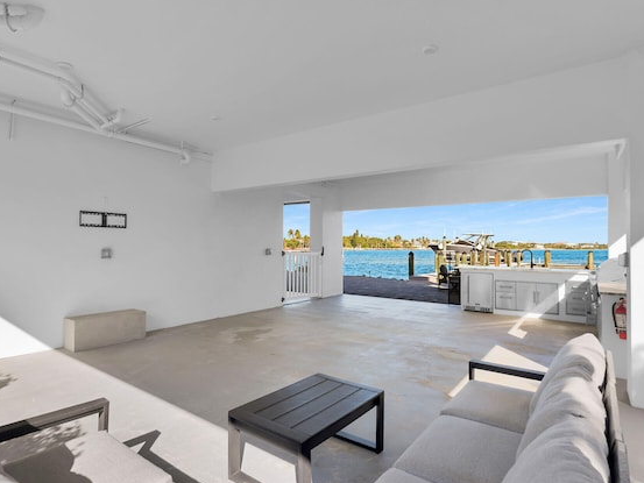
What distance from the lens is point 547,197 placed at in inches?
277

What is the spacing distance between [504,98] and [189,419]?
407cm

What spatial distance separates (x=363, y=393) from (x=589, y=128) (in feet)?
10.1

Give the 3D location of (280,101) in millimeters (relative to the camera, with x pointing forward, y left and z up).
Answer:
(4299, 473, 1579)

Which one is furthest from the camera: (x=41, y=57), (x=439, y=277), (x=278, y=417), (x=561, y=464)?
(x=439, y=277)

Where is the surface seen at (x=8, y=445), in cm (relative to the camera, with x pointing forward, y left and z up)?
(248, 204, -132)

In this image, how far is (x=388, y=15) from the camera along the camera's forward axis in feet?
8.84

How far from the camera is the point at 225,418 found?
291 cm

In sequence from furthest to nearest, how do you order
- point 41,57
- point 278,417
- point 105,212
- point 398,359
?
point 105,212
point 398,359
point 41,57
point 278,417

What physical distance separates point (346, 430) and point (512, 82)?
353 cm

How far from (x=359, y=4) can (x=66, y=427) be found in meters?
3.59

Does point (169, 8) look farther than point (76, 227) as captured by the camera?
No

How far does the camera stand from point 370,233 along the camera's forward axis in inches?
1015

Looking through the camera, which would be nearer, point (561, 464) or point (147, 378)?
point (561, 464)

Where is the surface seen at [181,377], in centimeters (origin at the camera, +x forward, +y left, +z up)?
(376, 139, -134)

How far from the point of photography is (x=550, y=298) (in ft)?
21.6

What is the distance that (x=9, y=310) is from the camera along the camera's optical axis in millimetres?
4400

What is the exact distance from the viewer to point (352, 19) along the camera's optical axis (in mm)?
2734

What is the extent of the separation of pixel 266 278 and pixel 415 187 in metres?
3.93

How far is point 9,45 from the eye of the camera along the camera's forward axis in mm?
3075

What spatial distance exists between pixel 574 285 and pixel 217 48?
6.50 meters

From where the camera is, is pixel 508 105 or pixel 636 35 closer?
pixel 636 35

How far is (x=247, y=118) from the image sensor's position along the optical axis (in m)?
4.86
